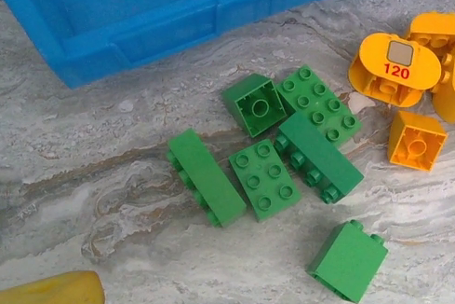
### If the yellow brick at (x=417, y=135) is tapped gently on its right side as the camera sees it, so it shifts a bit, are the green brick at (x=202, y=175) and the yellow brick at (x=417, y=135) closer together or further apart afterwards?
closer together

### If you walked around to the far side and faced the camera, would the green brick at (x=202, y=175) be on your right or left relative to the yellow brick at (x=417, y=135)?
right

